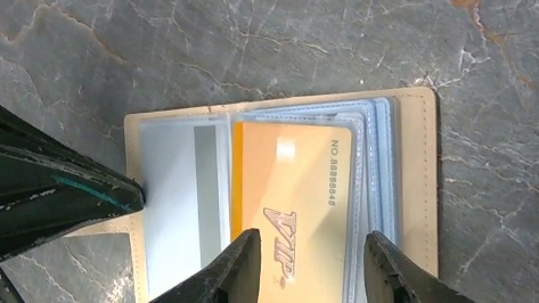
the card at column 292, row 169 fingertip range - 1.6 inches
